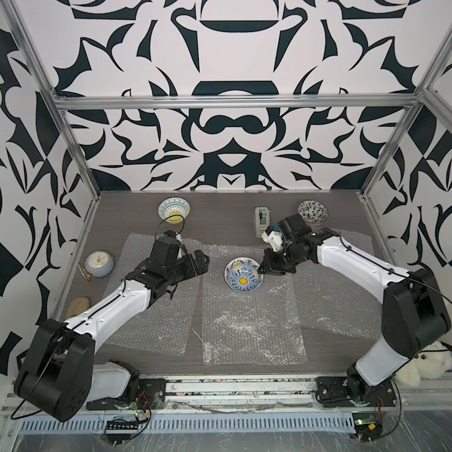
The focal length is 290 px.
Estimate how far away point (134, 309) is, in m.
0.568
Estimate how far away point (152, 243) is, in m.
1.056
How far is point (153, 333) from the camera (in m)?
0.853
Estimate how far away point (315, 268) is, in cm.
98.7
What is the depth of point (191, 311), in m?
0.894
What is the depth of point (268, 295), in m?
0.928
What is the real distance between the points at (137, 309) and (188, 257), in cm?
23.3
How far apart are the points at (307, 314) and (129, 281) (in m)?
0.569
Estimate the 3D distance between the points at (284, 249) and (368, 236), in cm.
48.8
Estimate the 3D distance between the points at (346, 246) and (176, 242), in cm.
38.9
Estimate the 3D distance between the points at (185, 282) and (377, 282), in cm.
60.5
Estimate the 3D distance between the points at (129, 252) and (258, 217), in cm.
49.2
